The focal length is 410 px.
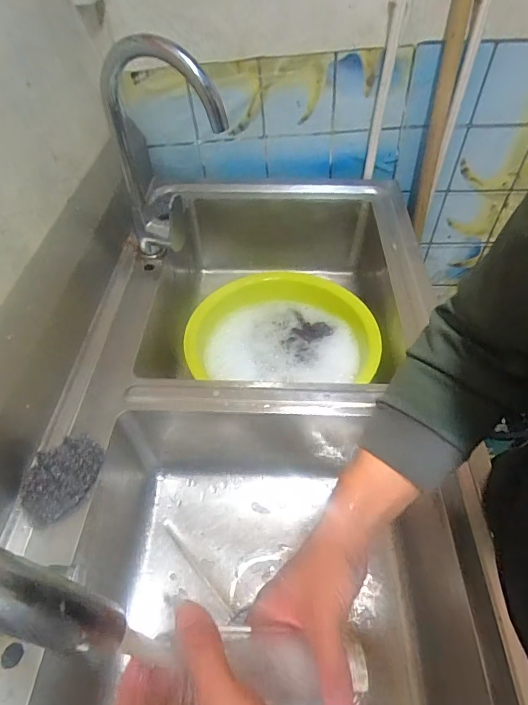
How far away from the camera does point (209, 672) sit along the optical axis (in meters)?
0.239

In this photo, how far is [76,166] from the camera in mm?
665

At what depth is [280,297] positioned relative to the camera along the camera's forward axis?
87.1 centimetres

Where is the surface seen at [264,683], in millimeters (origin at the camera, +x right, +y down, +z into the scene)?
(0, 239, 298)

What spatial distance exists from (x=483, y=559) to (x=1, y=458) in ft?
1.892

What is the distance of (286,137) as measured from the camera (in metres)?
0.860

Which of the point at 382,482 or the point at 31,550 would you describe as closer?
the point at 382,482

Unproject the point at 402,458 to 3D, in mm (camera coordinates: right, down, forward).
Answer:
(123, 94, 363)

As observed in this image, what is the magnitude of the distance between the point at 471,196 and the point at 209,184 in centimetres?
61.0

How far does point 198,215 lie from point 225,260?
0.133 m

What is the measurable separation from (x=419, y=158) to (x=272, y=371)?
1.877 ft

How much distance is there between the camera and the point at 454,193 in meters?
0.959

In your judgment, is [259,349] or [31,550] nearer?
[31,550]

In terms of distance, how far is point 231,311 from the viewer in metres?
0.853

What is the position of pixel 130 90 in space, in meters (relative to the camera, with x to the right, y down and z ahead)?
(-0.255, -0.500, 0.784)

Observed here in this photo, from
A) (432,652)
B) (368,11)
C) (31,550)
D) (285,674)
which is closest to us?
(285,674)

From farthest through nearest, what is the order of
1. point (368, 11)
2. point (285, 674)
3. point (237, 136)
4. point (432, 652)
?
point (237, 136) → point (368, 11) → point (432, 652) → point (285, 674)

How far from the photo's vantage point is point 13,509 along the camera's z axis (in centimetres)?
45.8

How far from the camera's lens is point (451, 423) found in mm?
361

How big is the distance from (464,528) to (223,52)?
2.952 feet

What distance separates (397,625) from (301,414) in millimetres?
341

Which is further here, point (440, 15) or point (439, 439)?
point (440, 15)

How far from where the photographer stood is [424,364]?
1.233ft
